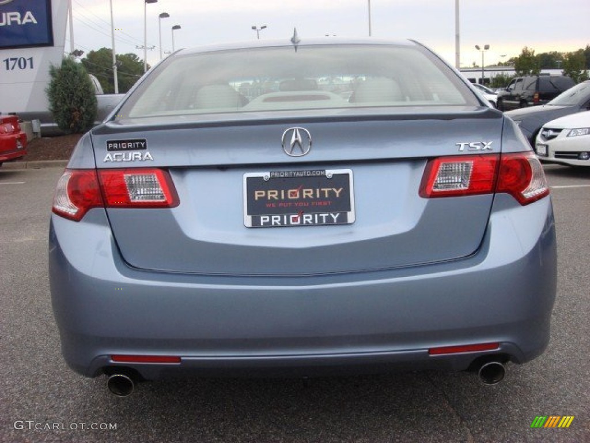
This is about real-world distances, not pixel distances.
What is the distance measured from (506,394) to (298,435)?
3.19 feet

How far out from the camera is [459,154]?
2.38 meters

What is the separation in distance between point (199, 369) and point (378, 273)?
2.27ft

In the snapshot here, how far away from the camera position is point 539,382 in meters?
3.17

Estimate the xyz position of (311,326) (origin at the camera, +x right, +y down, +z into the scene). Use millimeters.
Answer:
(56, 346, 2297)

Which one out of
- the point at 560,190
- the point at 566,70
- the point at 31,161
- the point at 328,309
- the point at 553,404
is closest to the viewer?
the point at 328,309

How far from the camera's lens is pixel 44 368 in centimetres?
351

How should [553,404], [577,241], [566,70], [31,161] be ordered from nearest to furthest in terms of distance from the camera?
[553,404], [577,241], [31,161], [566,70]

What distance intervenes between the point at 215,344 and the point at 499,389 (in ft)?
4.76

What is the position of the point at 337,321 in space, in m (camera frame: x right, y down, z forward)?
(0.14, 0.33, 2.29)

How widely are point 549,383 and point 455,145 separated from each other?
55.0 inches

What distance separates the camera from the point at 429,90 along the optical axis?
123 inches

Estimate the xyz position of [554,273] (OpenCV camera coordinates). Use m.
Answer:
(0.94, 0.19, 2.54)

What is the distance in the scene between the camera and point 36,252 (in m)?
6.37

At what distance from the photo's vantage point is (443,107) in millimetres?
2699

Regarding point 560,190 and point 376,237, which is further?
point 560,190

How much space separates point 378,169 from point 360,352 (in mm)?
616

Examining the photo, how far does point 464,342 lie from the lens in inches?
93.0

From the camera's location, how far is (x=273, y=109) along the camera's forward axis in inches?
108

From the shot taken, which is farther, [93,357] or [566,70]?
[566,70]

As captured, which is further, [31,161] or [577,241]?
[31,161]

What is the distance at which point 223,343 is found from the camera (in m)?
2.33

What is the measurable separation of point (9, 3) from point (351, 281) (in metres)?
18.5
